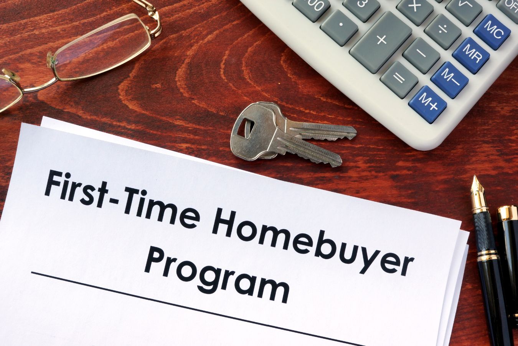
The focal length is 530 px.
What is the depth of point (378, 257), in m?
0.255
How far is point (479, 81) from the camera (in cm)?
23.9
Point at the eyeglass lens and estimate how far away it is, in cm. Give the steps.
Pixel: (102, 49)
Edge pixels: (56, 70), (146, 29)
Span in the image = √((146 − 56)² + (70 − 29)²) = 99 px
True span ≈ 4.7 cm
Distance = focal length × true span ÷ span in the image = 530 × 4.7 ÷ 99 = 25.2 cm
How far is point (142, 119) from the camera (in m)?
0.249
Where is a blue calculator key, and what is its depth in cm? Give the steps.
Pixel: (428, 104)
Edge pixels: (415, 93), (439, 114)
Span in the image = √((439 − 415)² + (114 − 93)²) = 32 px
True span ≈ 1.4 cm
Distance = focal length × true span ÷ span in the image = 530 × 1.4 ÷ 32 = 23.2 cm
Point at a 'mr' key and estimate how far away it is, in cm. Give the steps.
Pixel: (470, 55)
Edge pixels: (460, 45), (482, 65)
Span in the image = √((482 − 460)² + (65 − 45)²) = 30 px
True span ≈ 1.3 cm
Distance = focal length × true span ÷ span in the image = 530 × 1.3 ÷ 30 = 23.0 cm
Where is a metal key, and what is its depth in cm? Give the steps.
Pixel: (303, 129)
Edge pixels: (245, 123), (355, 134)
Span in the image = √((355 − 245)² + (134 − 123)²) = 111 px
True span ≈ 5.2 cm
Distance = focal length × true span ÷ span in the image = 530 × 5.2 ÷ 111 = 24.8 cm
